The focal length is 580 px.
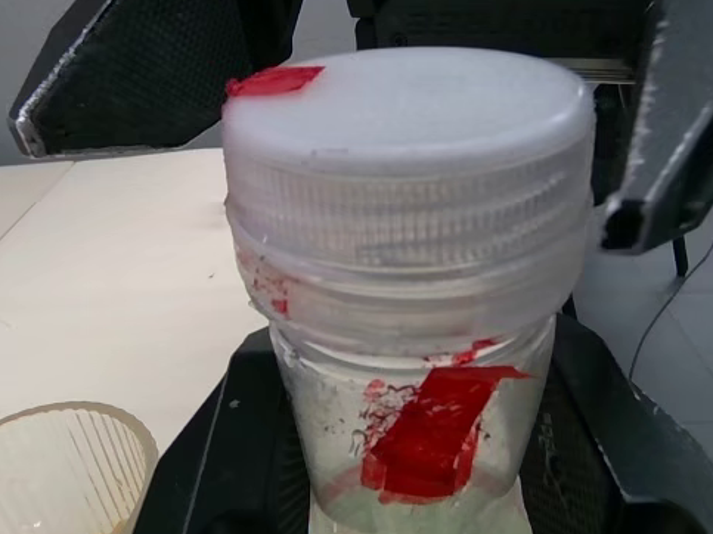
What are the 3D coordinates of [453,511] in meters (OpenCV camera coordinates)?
(0.012, 0.029, 0.070)

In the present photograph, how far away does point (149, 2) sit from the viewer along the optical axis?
0.080 meters

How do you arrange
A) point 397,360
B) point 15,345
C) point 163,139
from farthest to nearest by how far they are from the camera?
point 15,345 → point 163,139 → point 397,360

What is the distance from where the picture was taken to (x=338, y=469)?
0.066 metres

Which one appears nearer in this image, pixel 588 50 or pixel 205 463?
pixel 205 463

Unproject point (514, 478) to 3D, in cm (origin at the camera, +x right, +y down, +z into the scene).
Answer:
(1.9, 2.6, 7.2)

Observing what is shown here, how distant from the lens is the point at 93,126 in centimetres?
7.7

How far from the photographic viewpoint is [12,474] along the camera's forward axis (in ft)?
0.576

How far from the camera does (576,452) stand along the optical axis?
2.42 inches

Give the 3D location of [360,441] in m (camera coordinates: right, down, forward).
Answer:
(0.000, 0.019, 0.062)

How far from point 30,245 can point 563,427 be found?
48.5 cm

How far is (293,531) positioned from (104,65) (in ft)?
0.205

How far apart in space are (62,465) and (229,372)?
5.70 inches

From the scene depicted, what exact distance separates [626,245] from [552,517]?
33 mm

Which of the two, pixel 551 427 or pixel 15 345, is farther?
pixel 15 345

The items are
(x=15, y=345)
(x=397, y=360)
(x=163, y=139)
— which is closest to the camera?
(x=397, y=360)

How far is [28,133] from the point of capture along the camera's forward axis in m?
0.069

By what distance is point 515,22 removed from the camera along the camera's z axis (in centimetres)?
10.2

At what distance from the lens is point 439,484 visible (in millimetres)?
63

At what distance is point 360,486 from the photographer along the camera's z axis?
2.57 inches

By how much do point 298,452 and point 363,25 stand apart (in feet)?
0.285

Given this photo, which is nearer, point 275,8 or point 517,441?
point 517,441

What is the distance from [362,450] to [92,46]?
60mm
